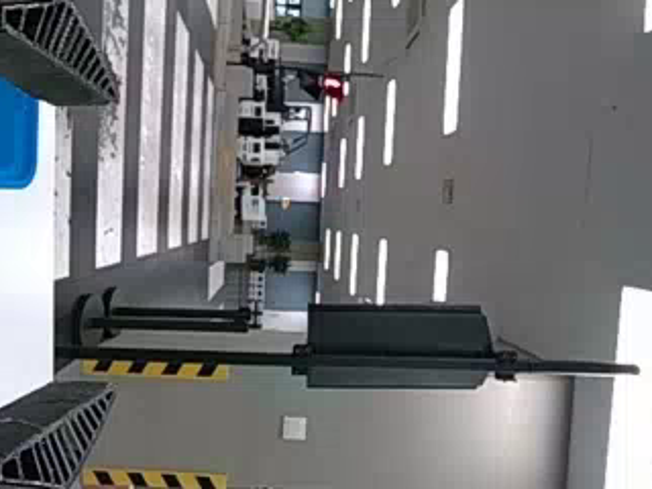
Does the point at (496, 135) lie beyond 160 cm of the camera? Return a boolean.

true

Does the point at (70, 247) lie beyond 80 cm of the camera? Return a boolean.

true

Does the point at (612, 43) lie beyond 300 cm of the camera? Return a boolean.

false

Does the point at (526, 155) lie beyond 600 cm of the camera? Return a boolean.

false

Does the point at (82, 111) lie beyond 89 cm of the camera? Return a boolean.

true

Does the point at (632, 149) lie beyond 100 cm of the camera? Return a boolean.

true

